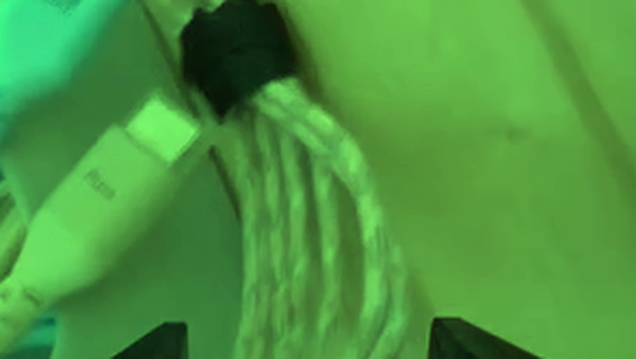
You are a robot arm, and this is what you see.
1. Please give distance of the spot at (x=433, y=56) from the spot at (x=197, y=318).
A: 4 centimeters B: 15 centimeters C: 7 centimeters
C
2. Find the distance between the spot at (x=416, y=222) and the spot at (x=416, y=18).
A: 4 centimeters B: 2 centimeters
A
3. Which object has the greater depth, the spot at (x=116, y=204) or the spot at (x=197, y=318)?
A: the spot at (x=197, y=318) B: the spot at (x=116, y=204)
A
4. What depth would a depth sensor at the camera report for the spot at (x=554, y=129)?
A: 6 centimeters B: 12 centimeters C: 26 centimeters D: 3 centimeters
B
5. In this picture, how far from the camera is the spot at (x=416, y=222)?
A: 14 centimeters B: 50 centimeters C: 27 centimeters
A
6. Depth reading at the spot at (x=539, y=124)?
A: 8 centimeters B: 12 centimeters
B
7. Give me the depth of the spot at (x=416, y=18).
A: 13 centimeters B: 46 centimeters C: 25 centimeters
A
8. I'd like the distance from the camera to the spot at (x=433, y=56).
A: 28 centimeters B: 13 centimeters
B
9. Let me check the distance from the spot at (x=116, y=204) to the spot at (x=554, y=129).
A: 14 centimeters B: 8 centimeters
B
